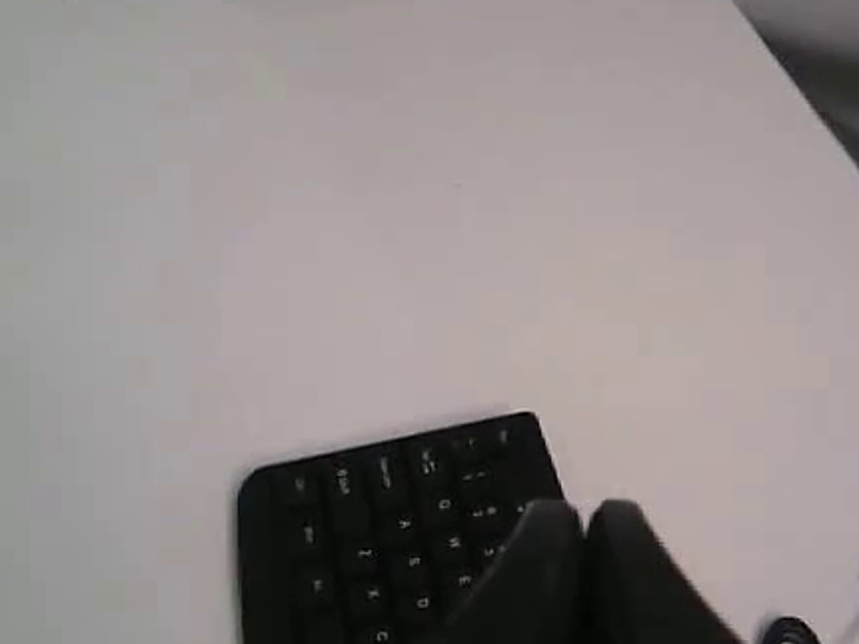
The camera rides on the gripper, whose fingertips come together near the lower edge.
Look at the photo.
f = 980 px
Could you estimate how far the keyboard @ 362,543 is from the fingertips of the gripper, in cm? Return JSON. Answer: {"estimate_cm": 32.4}
